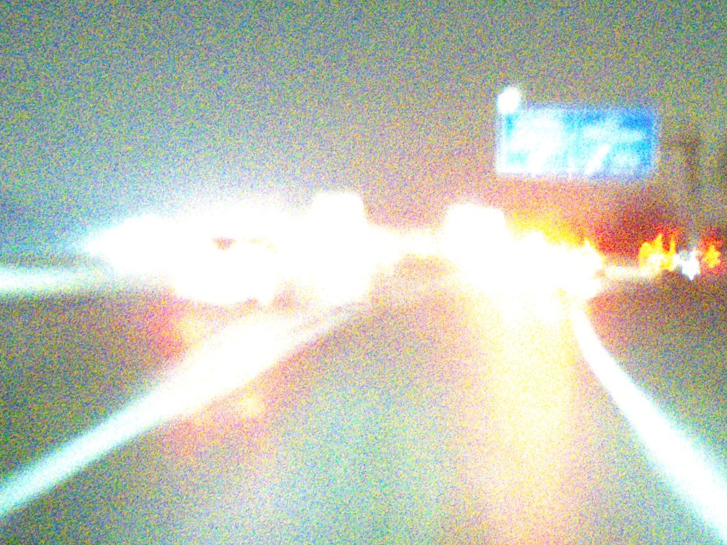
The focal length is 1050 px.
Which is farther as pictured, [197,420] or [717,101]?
[717,101]

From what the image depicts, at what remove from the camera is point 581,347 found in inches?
648

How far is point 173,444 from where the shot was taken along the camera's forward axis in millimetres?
8325

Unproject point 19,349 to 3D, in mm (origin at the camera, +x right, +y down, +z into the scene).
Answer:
(-4930, 1044, 15774)

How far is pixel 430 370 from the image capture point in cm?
1269

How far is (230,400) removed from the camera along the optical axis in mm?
10391

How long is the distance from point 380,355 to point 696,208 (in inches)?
1676

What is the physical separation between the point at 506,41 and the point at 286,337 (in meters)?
39.9

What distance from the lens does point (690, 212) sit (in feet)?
175

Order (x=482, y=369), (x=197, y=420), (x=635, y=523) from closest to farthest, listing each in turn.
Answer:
(x=635, y=523)
(x=197, y=420)
(x=482, y=369)

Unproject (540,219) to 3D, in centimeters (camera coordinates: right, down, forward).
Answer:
(928, -262, 5456)

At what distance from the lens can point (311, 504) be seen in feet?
21.4

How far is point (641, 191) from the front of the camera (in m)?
53.6

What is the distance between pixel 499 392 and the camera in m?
11.0

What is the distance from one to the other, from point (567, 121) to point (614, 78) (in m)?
3.20

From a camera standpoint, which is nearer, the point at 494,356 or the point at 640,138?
the point at 494,356

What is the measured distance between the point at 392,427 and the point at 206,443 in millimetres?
1564

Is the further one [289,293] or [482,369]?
[289,293]

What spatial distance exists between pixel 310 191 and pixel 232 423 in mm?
46167

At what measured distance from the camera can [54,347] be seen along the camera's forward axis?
1551 centimetres

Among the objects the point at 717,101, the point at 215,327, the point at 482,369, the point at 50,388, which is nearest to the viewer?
the point at 50,388

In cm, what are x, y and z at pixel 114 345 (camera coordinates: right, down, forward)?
(-355, 100, 1552)

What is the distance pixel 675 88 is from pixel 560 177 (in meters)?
7.37
